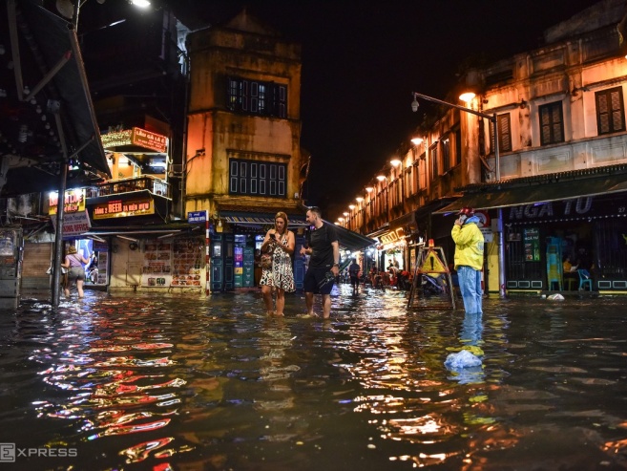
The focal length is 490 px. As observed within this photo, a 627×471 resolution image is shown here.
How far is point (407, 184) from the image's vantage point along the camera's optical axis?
3245 centimetres

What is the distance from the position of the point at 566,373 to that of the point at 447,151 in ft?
69.9

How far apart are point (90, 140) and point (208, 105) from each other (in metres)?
15.1

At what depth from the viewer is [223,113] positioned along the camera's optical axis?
25.3 meters

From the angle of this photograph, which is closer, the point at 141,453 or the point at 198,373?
the point at 141,453

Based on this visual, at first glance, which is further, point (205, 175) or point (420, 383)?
point (205, 175)

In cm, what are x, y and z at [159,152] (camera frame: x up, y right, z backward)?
(421, -779, -2466)

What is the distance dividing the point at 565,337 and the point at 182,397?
4.91 meters

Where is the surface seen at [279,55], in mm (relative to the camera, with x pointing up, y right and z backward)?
(9779, -1873, -26506)

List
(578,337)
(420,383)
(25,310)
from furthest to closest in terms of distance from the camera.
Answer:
(25,310), (578,337), (420,383)

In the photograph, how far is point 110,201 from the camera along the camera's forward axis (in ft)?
84.9

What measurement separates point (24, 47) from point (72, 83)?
39.4 inches

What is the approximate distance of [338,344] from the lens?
18.5 feet

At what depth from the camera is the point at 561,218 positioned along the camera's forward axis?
734 inches

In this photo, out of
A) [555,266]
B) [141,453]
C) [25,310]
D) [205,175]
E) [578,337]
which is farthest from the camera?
[205,175]

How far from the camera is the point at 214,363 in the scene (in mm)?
4530

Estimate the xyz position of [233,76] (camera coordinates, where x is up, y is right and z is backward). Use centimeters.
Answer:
(838, -424, -2572)

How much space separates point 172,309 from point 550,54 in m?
16.8

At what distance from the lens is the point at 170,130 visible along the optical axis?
26382 millimetres

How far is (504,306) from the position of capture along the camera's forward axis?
12353 millimetres

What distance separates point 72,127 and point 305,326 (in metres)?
7.61

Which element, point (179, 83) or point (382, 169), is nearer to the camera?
point (179, 83)

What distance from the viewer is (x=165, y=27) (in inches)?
952
